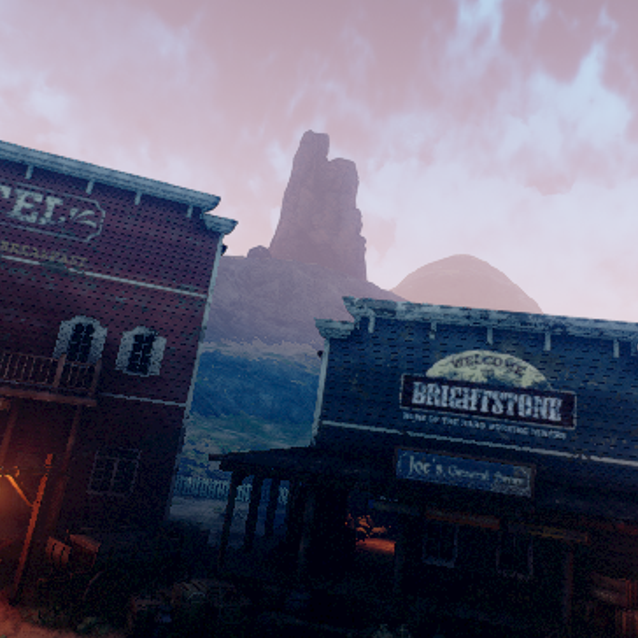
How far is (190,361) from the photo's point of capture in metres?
20.8

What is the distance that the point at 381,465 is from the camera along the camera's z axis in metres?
16.1

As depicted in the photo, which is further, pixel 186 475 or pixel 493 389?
pixel 186 475

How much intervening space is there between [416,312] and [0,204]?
1462cm

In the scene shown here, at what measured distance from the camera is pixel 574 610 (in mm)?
14333

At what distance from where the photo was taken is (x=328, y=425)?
57.2 ft

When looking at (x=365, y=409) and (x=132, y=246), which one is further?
(x=132, y=246)

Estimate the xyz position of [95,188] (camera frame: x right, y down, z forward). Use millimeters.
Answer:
(-8136, -4835, 20555)

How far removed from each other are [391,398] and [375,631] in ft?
19.9

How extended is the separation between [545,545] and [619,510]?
2.55 metres

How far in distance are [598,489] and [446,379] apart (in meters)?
4.97

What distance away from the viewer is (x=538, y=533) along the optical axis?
13917 millimetres

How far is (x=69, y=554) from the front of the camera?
13505 mm

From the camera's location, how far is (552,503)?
45.9 feet

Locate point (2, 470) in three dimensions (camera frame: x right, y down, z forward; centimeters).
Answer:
(-714, 338, 1340)

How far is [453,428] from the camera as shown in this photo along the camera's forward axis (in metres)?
16.7

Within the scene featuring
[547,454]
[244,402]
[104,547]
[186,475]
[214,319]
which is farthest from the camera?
[214,319]

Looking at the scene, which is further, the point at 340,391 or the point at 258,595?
the point at 340,391

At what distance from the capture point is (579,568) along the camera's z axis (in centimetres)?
1532

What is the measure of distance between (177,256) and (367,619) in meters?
13.5

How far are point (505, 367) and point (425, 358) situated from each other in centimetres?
239

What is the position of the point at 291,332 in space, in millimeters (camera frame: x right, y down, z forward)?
(-3621, 1606, 79165)

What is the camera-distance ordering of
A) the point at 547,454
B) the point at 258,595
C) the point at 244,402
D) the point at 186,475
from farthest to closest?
the point at 244,402, the point at 186,475, the point at 547,454, the point at 258,595
